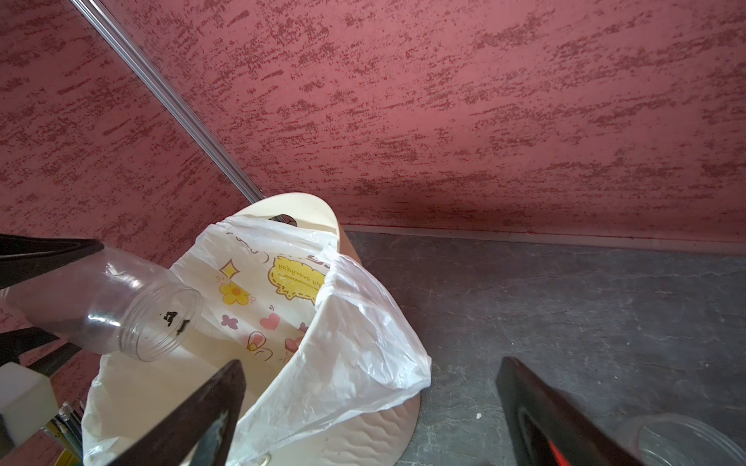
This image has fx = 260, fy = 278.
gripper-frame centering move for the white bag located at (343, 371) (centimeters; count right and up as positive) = (-1.9, -8.1)
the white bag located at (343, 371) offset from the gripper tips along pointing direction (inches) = 2.4
